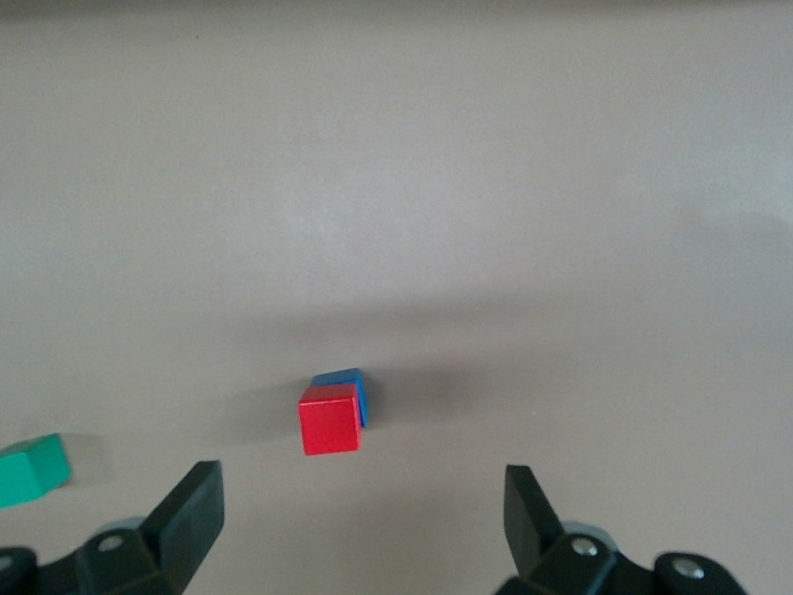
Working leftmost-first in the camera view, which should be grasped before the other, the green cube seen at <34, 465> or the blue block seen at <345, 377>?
The green cube

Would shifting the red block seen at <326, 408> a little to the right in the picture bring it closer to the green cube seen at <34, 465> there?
No

